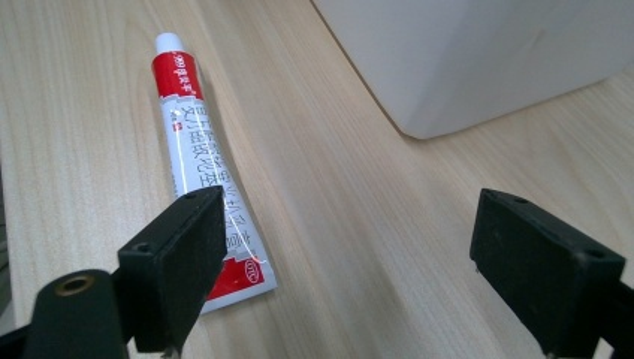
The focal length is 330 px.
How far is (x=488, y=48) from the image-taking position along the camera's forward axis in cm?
11.5

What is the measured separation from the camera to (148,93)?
16.5 centimetres

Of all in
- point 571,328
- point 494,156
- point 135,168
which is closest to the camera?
point 571,328

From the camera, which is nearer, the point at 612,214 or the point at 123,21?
the point at 612,214

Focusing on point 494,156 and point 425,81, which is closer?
point 425,81

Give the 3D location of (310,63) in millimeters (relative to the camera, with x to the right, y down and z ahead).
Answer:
(-4, -66, 185)

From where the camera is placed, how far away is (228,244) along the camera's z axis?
12.2 cm

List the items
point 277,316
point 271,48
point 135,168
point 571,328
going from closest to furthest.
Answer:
point 571,328
point 277,316
point 135,168
point 271,48

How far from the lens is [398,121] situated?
0.16 m

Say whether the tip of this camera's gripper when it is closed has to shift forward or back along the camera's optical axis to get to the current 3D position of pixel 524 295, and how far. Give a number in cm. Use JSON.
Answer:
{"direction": "back", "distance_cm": 3.7}

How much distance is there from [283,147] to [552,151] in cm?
14.3

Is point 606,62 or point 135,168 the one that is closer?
point 135,168

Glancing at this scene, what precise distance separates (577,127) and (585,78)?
0.03 meters

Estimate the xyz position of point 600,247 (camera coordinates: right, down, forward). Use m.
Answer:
(0.055, 0.013, 0.063)

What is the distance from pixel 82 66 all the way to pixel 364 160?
0.15 meters

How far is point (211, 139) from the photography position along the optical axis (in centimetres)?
13.6

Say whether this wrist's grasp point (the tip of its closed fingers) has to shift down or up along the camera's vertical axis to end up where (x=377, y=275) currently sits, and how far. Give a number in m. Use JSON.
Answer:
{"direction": "down", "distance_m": 0.034}

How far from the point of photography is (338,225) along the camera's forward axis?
0.14 meters

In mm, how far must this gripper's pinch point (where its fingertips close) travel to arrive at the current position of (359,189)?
41

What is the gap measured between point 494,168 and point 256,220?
0.396 feet

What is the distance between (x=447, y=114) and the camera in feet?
0.48

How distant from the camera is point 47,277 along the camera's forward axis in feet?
0.40

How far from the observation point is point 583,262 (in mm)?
60

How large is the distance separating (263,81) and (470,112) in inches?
4.18

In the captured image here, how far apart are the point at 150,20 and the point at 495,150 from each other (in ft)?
0.68

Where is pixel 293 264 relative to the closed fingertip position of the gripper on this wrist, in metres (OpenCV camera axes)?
(-0.018, 0.028, 0.021)

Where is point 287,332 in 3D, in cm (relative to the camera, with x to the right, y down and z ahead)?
(-1.1, 5.8, 12.2)
